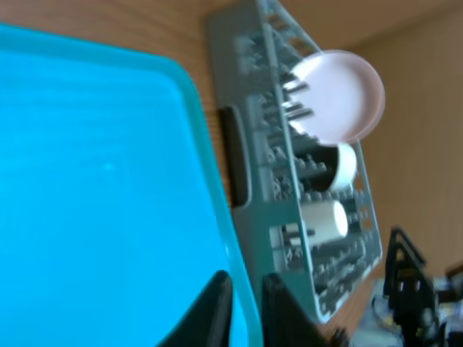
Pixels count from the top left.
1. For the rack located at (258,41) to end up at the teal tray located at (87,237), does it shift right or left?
left
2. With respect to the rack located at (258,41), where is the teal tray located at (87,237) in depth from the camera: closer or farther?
closer
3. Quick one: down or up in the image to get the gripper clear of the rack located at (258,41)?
down
